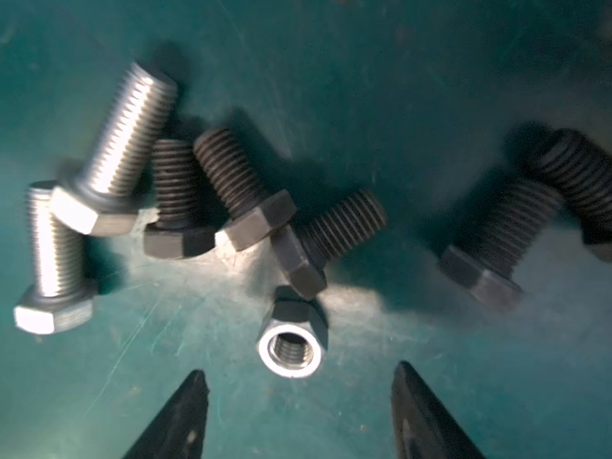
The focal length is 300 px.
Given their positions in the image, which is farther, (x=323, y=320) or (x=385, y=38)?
(x=323, y=320)

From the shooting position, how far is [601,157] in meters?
0.080

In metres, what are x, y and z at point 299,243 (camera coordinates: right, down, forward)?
(-0.002, 0.004, 0.087)

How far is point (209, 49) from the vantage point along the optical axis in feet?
0.284

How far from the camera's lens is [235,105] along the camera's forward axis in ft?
0.300

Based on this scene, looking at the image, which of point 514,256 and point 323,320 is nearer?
point 514,256

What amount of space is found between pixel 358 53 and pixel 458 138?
0.119ft

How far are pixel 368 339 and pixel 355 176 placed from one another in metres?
0.059

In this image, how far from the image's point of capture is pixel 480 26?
8.0cm

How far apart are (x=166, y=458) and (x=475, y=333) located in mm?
103

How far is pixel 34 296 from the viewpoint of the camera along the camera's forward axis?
10.4 cm

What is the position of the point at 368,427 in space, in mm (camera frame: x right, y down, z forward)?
(26, 79, 134)

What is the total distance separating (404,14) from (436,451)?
3.82 inches

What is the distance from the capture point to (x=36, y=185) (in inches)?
3.80

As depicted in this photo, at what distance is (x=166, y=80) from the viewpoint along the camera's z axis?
8.3cm

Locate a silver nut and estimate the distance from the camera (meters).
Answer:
(289,343), 0.116 meters

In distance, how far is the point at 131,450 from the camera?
6.8 cm

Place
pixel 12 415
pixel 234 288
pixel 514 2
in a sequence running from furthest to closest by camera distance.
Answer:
pixel 12 415
pixel 234 288
pixel 514 2
